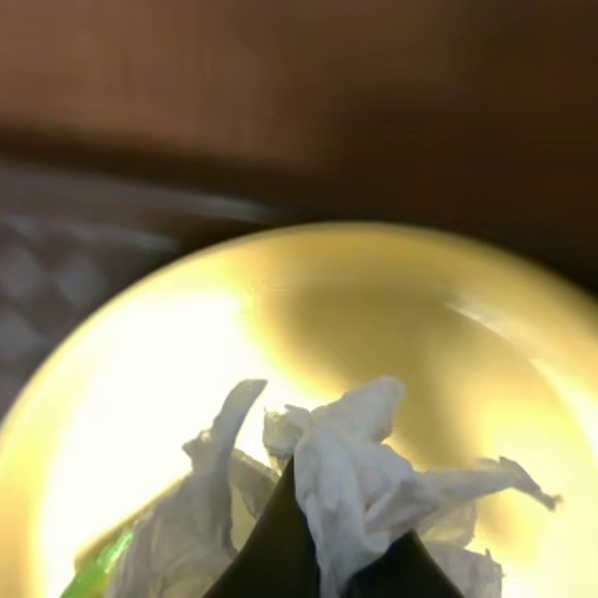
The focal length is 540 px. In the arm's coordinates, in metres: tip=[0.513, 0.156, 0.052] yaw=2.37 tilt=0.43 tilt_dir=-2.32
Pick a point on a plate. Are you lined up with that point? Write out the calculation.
Plate: at (324, 306)
Where the gripper would land: (324, 420)
Offset right in the picture: about 0.000 m
Offset up in the picture: about 0.033 m
Picture right, in the arm's axes = (cos(yaw), sin(yaw)) = (cos(2.37), sin(2.37)) = (-0.717, 0.697)
Picture up, in the arm's axes = (-sin(yaw), cos(yaw)) = (-0.697, -0.717)
Move = offset right * picture right + offset up * picture up = 0.000 * (-0.717, 0.697) + 0.033 * (-0.697, -0.717) = (-0.023, -0.024) m
New position = tip + move = (0.513, 0.156) + (-0.023, -0.024) = (0.490, 0.132) m
Length of the move = sqrt((-0.023)^2 + (-0.024)^2) = 0.033 m
Lined up (within 0.02 m)? 0.033 >= 0.02, so no
